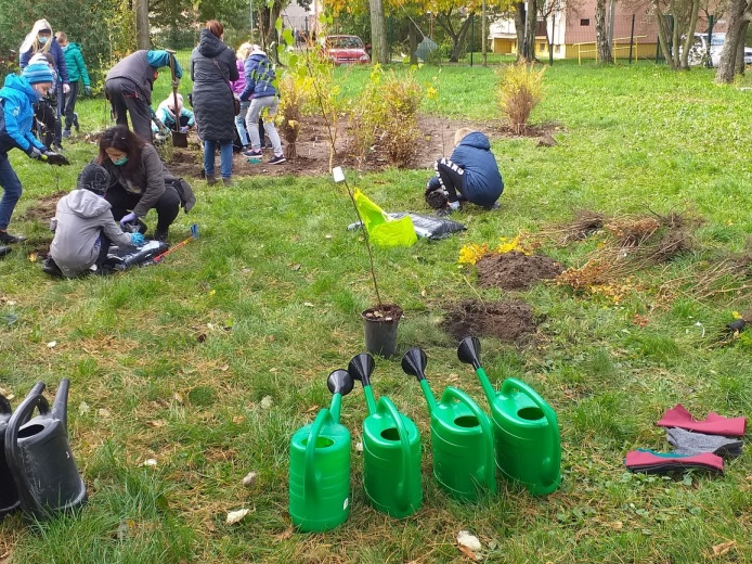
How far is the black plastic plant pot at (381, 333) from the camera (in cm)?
398.2
